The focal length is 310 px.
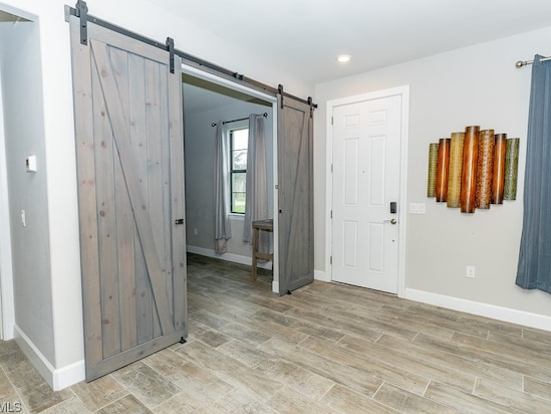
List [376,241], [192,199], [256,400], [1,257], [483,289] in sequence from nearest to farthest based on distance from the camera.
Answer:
[256,400] < [1,257] < [483,289] < [376,241] < [192,199]

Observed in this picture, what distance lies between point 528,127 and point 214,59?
9.56 feet

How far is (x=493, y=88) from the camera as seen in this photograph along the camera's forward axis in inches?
119

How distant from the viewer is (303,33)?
9.33ft

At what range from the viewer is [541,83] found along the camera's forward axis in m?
2.76

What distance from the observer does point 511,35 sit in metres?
2.92

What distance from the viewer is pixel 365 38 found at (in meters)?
2.94

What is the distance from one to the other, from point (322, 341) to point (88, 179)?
2189mm

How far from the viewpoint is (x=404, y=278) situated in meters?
3.67

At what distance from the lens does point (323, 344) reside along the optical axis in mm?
2638

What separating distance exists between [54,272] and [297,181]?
271 centimetres

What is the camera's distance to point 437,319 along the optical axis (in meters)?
3.13

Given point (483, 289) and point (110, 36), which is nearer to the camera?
point (110, 36)

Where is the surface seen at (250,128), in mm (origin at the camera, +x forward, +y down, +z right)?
(4967, -1254, -399)

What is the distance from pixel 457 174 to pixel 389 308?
1.57m

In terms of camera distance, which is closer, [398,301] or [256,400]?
[256,400]

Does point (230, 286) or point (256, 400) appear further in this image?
point (230, 286)

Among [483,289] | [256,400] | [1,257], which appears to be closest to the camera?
[256,400]

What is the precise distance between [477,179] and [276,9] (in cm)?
245

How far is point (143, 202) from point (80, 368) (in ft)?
3.85

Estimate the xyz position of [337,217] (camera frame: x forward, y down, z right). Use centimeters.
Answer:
(419, 14, 83)

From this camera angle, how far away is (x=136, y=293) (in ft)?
7.54

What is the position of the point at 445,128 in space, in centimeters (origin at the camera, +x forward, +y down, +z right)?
(332, -83, 179)
